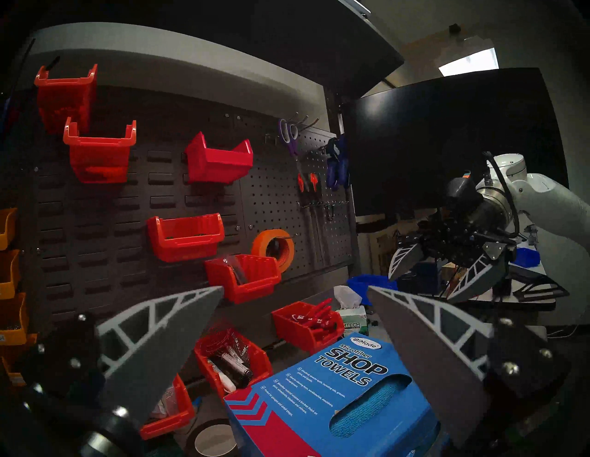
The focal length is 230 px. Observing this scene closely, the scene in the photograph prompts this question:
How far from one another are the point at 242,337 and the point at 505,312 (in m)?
0.909

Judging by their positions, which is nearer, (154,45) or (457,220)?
(457,220)

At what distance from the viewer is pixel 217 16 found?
444mm

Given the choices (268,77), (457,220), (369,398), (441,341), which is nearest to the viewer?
(441,341)

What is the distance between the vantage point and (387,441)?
15.4 centimetres

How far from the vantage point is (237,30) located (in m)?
0.504

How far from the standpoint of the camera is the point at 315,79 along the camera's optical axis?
77.8 centimetres

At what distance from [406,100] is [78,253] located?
855 millimetres

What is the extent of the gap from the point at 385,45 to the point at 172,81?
0.649m

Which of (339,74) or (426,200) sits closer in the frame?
(426,200)

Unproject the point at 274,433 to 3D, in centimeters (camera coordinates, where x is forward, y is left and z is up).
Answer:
(18.4, 1.8, -19.3)

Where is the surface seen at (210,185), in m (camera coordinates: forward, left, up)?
(0.532, 0.202, 0.105)

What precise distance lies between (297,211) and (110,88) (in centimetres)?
57.6

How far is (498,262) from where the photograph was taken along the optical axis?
0.203 metres

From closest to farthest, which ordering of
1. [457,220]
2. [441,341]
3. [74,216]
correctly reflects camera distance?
[441,341] < [457,220] < [74,216]

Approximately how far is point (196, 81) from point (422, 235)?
742mm

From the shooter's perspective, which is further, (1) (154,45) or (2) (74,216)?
(1) (154,45)

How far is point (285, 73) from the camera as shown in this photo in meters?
0.875

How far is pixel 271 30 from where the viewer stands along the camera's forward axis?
519 mm

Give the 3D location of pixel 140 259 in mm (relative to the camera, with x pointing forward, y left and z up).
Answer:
(422, 310, -62)

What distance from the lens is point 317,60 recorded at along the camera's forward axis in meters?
0.665

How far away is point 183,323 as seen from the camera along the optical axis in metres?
0.080

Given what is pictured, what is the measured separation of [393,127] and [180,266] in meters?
0.663
